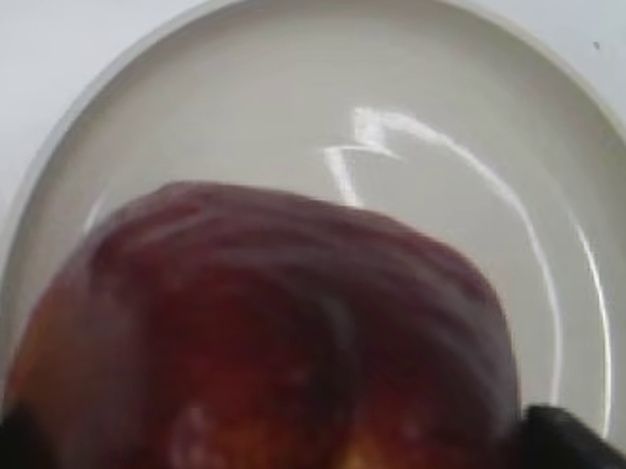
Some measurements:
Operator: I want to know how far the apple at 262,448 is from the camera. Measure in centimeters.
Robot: 8.7
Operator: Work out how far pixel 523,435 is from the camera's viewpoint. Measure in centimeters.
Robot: 11.3
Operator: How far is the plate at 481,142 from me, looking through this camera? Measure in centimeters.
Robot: 30.9
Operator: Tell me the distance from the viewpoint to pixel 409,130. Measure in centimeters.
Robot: 30.8
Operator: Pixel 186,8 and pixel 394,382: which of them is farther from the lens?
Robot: pixel 186,8
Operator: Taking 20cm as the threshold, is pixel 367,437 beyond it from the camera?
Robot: No
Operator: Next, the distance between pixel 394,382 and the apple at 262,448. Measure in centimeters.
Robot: 1.6
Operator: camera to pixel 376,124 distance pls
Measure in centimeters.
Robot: 30.7
